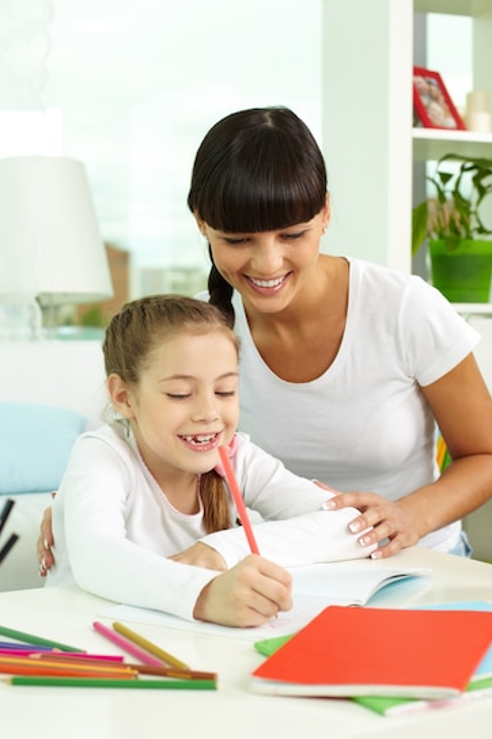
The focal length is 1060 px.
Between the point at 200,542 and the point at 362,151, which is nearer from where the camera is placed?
the point at 200,542

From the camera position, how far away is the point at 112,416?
4.54 feet

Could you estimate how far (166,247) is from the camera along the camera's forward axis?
3.43m

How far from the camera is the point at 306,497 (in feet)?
4.14

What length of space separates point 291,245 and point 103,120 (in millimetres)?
2086

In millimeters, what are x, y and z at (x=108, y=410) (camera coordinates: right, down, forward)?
(-176, 53, 1353)

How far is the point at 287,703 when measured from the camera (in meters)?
0.66

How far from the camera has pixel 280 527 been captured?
1.12 meters

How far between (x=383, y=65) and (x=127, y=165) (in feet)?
3.30

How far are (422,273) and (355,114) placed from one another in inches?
29.7

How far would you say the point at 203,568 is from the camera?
962 millimetres

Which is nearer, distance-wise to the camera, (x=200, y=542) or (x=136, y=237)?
(x=200, y=542)

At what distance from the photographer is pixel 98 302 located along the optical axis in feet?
10.9

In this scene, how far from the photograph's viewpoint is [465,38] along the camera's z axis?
3466 mm

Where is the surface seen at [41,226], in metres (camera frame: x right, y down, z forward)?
(-0.56, -0.40, 2.93)

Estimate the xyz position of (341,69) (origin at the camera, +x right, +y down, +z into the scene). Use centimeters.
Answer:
(27, -83, 294)

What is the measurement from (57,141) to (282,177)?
2.05 metres

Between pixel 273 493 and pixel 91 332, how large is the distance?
83.2 inches

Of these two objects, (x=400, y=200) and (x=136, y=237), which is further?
(x=136, y=237)

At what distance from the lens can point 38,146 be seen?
10.4 ft

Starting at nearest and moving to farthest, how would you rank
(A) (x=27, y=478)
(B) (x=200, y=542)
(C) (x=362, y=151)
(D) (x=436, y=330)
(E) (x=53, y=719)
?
(E) (x=53, y=719) → (B) (x=200, y=542) → (D) (x=436, y=330) → (A) (x=27, y=478) → (C) (x=362, y=151)

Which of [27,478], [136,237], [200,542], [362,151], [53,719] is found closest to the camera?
[53,719]

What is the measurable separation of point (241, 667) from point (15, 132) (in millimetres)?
2666
